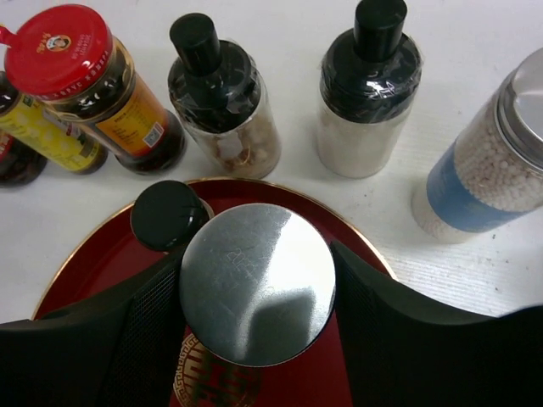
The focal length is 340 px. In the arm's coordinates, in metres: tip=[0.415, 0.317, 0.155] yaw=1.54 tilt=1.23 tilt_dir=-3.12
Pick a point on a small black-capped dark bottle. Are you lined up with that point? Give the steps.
Small black-capped dark bottle: pixel (168, 214)
Going straight down, the gripper lands at: (261, 249)
Gap right in the picture: about -0.055 m
Gap up in the picture: about 0.025 m
Picture right, in the arm's axes = (cos(yaw), sin(yaw)) = (cos(1.54), sin(1.54)) = (0.031, 1.000)
Picture up, in the arm's axes = (-sin(yaw), cos(yaw)) = (-1.000, 0.031)
Move = gap right * picture right + gap up * picture up = -0.055 * (0.031, 1.000) + 0.025 * (-1.000, 0.031) = (-0.027, -0.054) m
Target = tip + move = (0.415, 0.317) + (-0.027, -0.054) = (0.388, 0.263) m
Length of the move = sqrt((-0.027)^2 + (-0.054)^2) = 0.060 m
Lined up (within 0.02 m)? 0.060 >= 0.02, so no
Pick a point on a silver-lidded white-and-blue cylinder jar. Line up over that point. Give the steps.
Silver-lidded white-and-blue cylinder jar: pixel (256, 284)
Going straight down, the gripper lands at: (261, 249)
Gap right in the picture: about 0.004 m
Gap up in the picture: about -0.019 m
Picture right, in the arm's axes = (cos(yaw), sin(yaw)) = (cos(1.54), sin(1.54)) = (0.031, 1.000)
Picture up, in the arm's axes = (-sin(yaw), cos(yaw)) = (-1.000, 0.031)
Move = gap right * picture right + gap up * picture up = 0.004 * (0.031, 1.000) + (-0.019) * (-1.000, 0.031) = (0.019, 0.003) m
Target = tip + move = (0.415, 0.317) + (0.019, 0.003) = (0.434, 0.320) m
Length of the move = sqrt(0.019^2 + 0.003^2) = 0.019 m
Lined up before moving (within 0.02 m)? 0.019 < 0.02, so yes
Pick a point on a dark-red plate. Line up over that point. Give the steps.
Dark-red plate: pixel (103, 255)
Going straight down, the gripper lands at: (261, 249)
Gap right in the picture: about -0.162 m
Gap up in the picture: about 0.028 m
Picture right, in the arm's axes = (cos(yaw), sin(yaw)) = (cos(1.54), sin(1.54)) = (0.031, 1.000)
Picture up, in the arm's axes = (-sin(yaw), cos(yaw)) = (-1.000, 0.031)
Move = gap right * picture right + gap up * picture up = -0.162 * (0.031, 1.000) + 0.028 * (-1.000, 0.031) = (-0.033, -0.161) m
Target = tip + move = (0.415, 0.317) + (-0.033, -0.161) = (0.382, 0.156) m
Length of the move = sqrt((-0.033)^2 + (-0.161)^2) = 0.164 m
Lined up before moving (within 0.02 m)? 0.164 >= 0.02, so no
